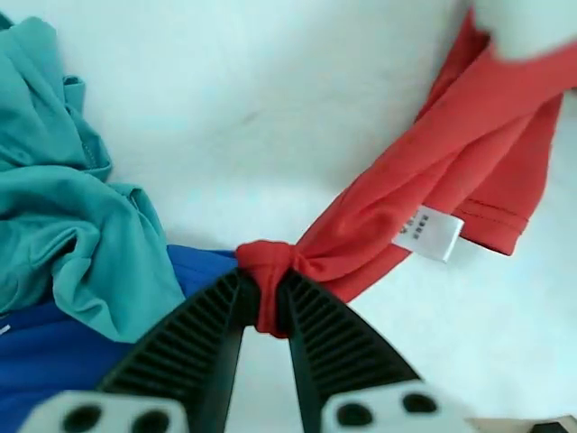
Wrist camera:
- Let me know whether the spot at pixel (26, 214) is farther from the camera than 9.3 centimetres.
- yes
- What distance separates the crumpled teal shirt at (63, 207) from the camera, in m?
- 0.214 metres
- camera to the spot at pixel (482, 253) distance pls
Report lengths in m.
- 0.229 metres
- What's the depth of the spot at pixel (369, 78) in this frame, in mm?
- 219 millimetres
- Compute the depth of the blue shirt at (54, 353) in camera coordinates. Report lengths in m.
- 0.240 metres
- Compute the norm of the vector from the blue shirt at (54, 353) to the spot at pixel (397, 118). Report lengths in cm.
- 23.8 centimetres
